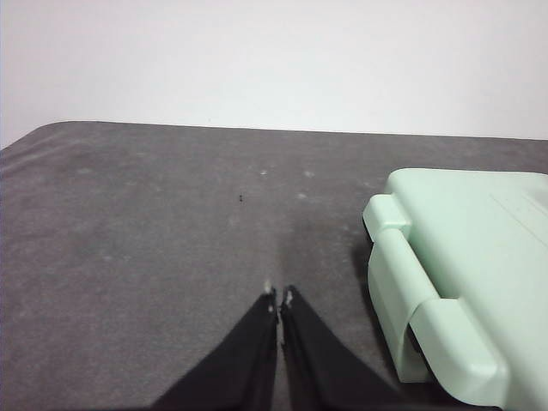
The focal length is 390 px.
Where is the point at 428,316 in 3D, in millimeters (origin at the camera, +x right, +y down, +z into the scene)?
(82, 59, 207)

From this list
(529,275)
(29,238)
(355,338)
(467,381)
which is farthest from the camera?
(29,238)

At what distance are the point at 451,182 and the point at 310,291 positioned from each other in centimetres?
15.0

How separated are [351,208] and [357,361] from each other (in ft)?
1.279

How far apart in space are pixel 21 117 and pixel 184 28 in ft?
1.071

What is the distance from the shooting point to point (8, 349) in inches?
10.33

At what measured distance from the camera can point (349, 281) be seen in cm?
34.4

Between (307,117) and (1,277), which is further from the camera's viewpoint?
(307,117)

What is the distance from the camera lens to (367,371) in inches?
2.96

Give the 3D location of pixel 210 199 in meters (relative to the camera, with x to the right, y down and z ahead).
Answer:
(-0.074, -0.007, 0.461)

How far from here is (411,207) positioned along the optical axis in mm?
293

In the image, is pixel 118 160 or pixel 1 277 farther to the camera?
pixel 118 160

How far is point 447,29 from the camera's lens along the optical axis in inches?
25.18

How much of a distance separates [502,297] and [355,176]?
0.355 meters

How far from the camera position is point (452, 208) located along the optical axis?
28.6 centimetres

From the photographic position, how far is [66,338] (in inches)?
10.77

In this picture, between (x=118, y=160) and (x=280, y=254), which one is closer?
(x=280, y=254)

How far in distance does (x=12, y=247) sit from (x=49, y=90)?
405mm

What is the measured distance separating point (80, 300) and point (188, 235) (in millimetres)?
116

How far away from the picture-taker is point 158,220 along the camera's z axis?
415mm

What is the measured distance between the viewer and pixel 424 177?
1.095 feet

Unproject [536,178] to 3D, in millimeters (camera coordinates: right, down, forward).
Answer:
(230, -23, 340)

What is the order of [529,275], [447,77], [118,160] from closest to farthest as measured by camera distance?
[529,275] → [118,160] → [447,77]
